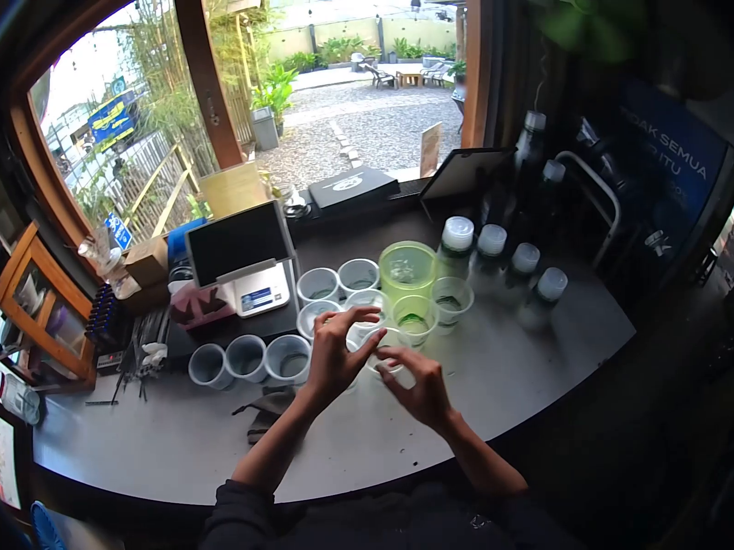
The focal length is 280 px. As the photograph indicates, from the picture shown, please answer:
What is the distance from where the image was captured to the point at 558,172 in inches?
22.76

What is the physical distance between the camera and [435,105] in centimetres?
470.7

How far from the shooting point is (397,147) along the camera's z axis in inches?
139.32

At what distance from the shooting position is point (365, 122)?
420.6 centimetres

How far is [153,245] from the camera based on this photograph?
23.45 inches

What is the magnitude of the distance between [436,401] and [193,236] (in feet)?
3.188

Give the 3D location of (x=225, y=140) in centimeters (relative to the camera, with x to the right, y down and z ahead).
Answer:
(-38.6, -36.4, 63.4)

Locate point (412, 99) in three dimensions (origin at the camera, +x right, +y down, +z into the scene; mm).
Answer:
(1022, -3950, 5415)

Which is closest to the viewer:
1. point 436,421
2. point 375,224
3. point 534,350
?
point 436,421

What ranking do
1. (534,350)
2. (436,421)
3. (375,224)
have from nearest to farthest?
(436,421) → (534,350) → (375,224)

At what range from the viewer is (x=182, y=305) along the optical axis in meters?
0.497

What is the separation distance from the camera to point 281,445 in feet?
1.053

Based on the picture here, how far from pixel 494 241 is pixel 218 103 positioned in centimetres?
75.8

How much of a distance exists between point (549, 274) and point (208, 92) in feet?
2.956

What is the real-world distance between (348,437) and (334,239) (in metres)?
0.522

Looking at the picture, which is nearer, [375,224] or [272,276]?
[272,276]

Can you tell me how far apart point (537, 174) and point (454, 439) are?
0.697m

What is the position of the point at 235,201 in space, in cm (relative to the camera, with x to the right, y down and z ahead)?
(-31.7, -17.6, 61.4)

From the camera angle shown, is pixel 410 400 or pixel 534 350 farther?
pixel 534 350

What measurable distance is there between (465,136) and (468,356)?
0.679m

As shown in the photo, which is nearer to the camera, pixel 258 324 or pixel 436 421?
pixel 436 421

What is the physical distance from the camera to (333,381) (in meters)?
0.331

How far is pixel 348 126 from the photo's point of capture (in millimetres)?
4197
